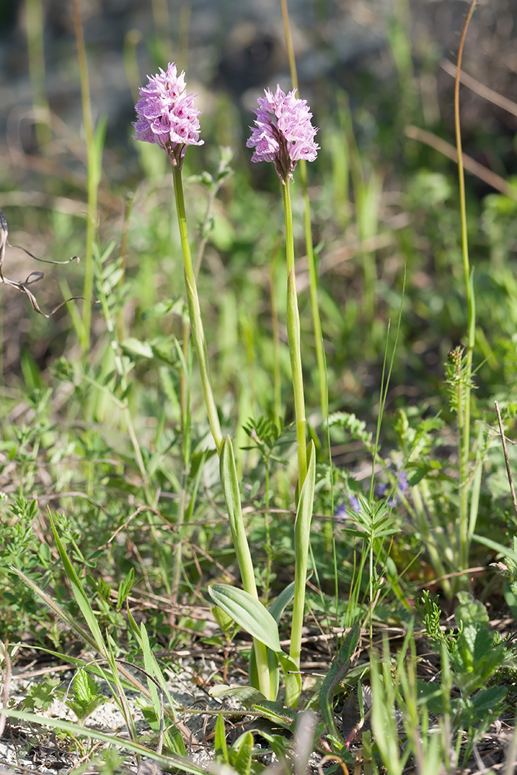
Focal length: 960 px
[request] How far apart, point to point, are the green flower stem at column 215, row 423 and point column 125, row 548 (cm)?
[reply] 13.8 centimeters
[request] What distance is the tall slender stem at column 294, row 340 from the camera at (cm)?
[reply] 36.5 centimeters
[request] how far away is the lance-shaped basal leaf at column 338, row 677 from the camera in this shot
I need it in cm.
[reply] 38.4 centimeters
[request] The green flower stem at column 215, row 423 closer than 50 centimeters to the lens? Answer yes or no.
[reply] Yes
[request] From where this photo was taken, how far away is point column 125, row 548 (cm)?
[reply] 48.7 centimeters
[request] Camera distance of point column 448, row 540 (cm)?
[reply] 46.8 centimeters
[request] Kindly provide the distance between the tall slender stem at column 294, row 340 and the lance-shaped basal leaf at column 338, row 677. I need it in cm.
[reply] 13.6 centimeters
